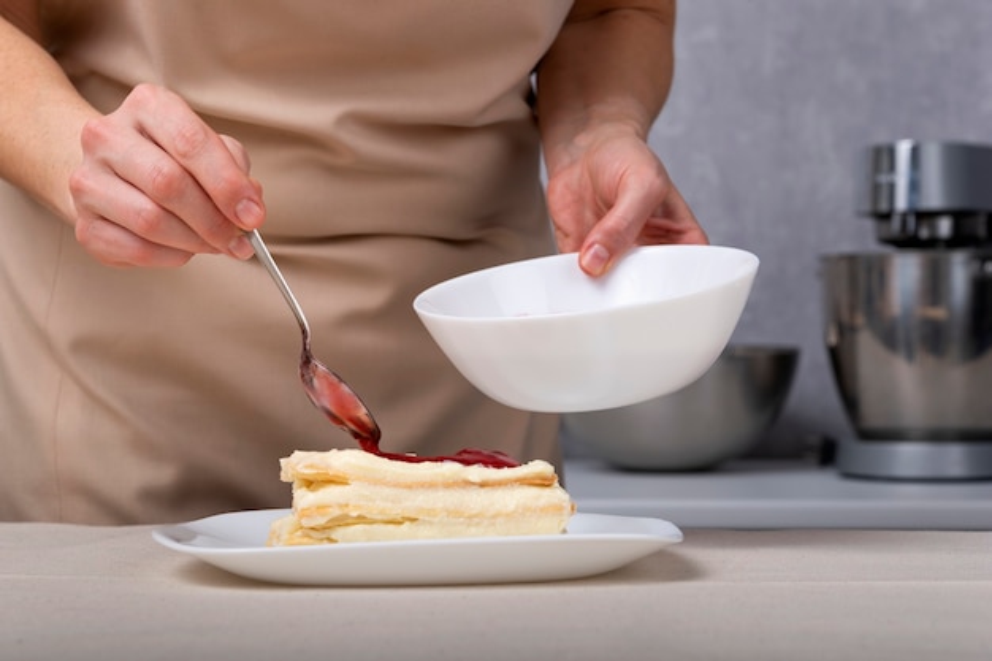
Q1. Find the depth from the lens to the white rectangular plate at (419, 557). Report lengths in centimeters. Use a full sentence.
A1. In camera coordinates, the white rectangular plate at (419, 557) has a depth of 99.6 centimeters.

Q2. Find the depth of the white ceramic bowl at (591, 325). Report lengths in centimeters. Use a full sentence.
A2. In camera coordinates, the white ceramic bowl at (591, 325) has a depth of 109.4 centimeters.

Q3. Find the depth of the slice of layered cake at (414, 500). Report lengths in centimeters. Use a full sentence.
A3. In camera coordinates, the slice of layered cake at (414, 500) has a depth of 108.0 centimeters.

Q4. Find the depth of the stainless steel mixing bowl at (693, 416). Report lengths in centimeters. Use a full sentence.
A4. In camera coordinates, the stainless steel mixing bowl at (693, 416) has a depth of 217.2 centimeters.

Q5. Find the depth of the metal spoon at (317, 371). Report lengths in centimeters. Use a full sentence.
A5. In camera coordinates, the metal spoon at (317, 371) has a depth of 121.3 centimeters.

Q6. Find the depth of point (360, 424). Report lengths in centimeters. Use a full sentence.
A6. In camera coordinates, point (360, 424) has a depth of 121.5 centimeters.

